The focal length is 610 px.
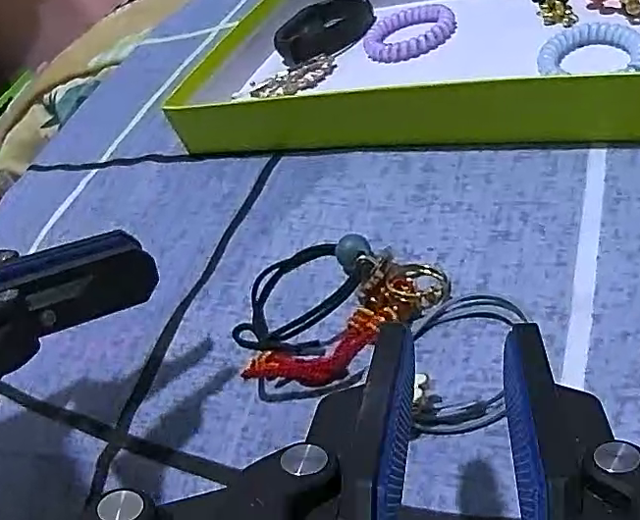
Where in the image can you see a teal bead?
(351, 250)

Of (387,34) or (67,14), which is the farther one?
(67,14)

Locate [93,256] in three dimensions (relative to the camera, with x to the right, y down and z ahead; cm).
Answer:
(-7.2, 0.0, 18.2)

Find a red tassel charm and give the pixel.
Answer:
(351, 353)

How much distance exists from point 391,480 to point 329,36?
30.5 cm

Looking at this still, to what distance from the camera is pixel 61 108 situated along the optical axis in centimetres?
80.0

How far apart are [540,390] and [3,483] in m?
0.236

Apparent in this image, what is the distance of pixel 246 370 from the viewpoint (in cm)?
21.0

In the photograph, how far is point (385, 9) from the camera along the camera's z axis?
37.0cm

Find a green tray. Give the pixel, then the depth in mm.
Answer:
[459,123], 237 mm

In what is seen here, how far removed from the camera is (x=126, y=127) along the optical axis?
414 millimetres

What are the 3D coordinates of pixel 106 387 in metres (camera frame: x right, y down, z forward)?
(-0.091, 0.054, 0.239)

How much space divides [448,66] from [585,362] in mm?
183

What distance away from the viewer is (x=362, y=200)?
251 mm

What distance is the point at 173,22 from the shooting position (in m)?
0.539

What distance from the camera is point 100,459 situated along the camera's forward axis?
0.702ft

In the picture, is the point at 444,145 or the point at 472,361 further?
the point at 444,145

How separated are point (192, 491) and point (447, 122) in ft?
0.564

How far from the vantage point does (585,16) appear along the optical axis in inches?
10.78

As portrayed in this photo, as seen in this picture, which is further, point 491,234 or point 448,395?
point 491,234
